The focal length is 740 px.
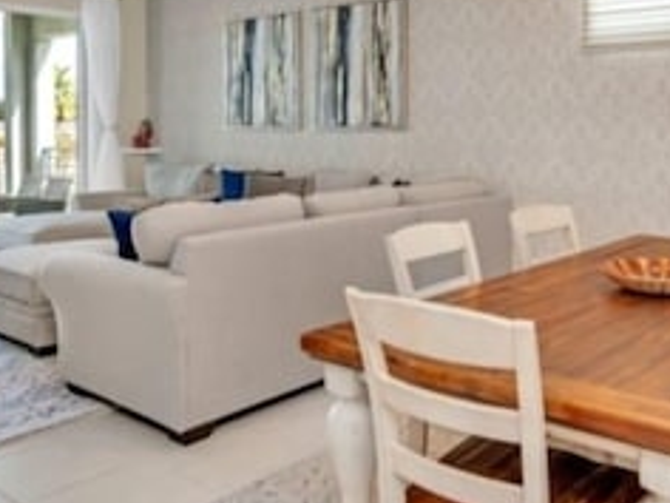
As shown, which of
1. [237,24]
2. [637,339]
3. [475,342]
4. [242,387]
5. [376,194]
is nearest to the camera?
[475,342]

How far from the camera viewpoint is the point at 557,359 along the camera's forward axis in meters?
1.57

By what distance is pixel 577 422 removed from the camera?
135 cm

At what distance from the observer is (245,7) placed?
6.49m

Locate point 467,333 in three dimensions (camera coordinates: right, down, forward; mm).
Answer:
(236, 137, 1287)

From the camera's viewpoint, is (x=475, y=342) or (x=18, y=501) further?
(x=18, y=501)

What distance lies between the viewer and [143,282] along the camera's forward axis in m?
3.17

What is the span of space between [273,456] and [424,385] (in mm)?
1548

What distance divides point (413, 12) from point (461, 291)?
3370 millimetres

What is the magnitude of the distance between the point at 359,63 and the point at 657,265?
12.2 ft

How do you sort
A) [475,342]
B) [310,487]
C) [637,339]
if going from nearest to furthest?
[475,342]
[637,339]
[310,487]

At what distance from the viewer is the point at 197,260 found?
3.06 m

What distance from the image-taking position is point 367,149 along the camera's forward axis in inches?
222

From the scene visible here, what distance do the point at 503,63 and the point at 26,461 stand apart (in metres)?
3.28

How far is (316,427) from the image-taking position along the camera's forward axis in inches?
127

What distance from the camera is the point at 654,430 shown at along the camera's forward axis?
1239mm

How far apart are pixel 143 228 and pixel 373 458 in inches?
68.5

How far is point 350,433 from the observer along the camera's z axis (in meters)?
1.85

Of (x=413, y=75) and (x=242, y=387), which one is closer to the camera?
(x=242, y=387)

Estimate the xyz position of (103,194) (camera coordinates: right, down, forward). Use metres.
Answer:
(-1.78, -0.50, 6.34)

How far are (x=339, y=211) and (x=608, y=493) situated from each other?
2.32m

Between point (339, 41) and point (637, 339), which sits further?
point (339, 41)

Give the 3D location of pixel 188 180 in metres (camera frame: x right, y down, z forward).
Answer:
(-1.17, -0.64, 6.54)
